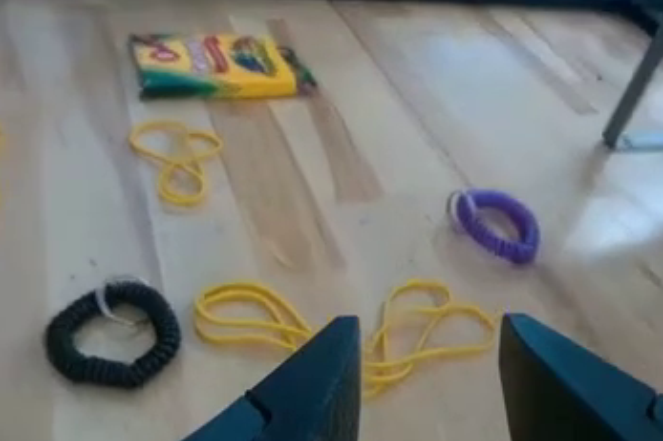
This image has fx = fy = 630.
In the gripper's frame, the black coil at (85, 369) sits relative to its pointing line, up or down, at 2.7 inches down.
When the yellow-and-green crayon box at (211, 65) and the purple coil at (474, 199) are compared by distance to the fingertips, the closer is the purple coil.
For alignment with the black coil at (85, 369), the direction of travel is left.
Along the tool axis, the black coil at (85, 369) sits beyond the tool tip by 4.1 inches.
